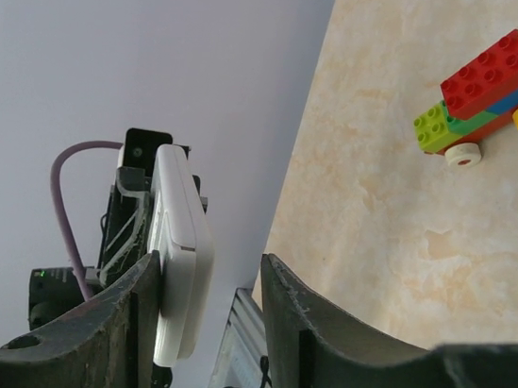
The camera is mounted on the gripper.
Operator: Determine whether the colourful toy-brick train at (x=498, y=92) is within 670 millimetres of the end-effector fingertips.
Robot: yes
